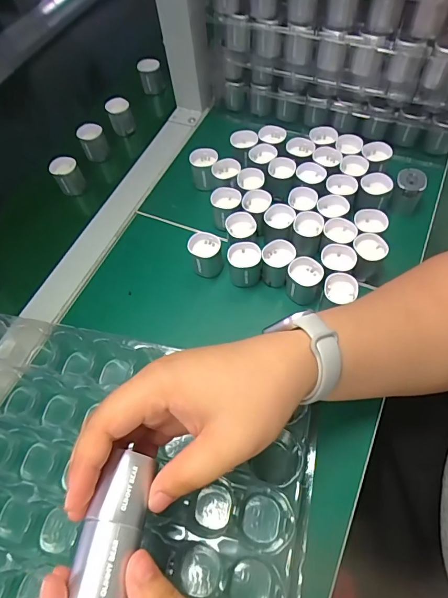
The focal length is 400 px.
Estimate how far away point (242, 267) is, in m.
0.362
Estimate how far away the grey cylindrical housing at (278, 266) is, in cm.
37.3
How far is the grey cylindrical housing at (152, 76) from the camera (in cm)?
57.0
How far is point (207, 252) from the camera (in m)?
0.370
